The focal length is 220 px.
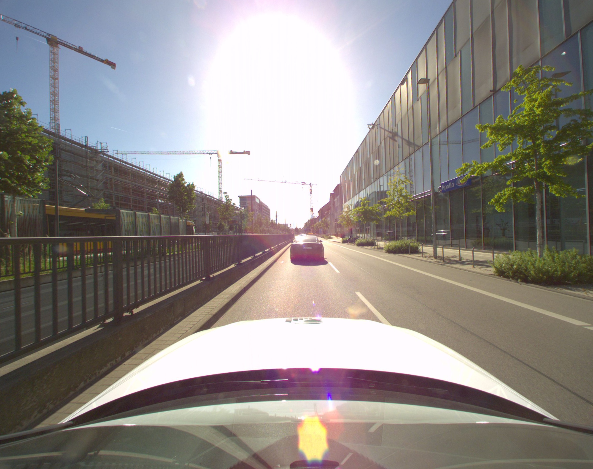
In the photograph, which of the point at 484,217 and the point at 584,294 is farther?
the point at 484,217

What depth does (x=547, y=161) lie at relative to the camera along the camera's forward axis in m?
6.39

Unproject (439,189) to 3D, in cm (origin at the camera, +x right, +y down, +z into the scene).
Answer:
(1116, -344, 1786)

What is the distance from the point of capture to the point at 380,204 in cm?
3165

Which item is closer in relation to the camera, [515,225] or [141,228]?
[515,225]

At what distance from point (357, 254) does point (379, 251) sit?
3.38 m

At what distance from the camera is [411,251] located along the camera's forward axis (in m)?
16.2

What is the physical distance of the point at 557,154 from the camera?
7.47 metres

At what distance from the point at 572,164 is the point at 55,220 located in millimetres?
20404

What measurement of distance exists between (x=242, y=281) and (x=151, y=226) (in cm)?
1229

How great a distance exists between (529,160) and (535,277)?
3962mm

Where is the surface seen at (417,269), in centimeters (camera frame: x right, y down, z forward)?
(488, 149, 924)

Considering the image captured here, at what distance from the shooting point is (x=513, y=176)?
7.52 m

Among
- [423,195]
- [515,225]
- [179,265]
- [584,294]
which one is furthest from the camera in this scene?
[423,195]

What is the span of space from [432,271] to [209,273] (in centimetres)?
810

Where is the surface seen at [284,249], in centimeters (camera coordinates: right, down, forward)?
(-143, 145, 2013)

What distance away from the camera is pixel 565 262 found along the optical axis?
6.40 metres

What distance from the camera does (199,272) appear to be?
4.69 meters

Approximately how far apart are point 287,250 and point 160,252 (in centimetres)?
1791

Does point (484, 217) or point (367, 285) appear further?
point (484, 217)

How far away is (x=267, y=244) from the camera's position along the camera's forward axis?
13710mm

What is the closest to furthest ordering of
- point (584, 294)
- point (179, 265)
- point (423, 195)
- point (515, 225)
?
point (179, 265)
point (584, 294)
point (515, 225)
point (423, 195)

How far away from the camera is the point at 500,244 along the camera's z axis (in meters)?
16.3
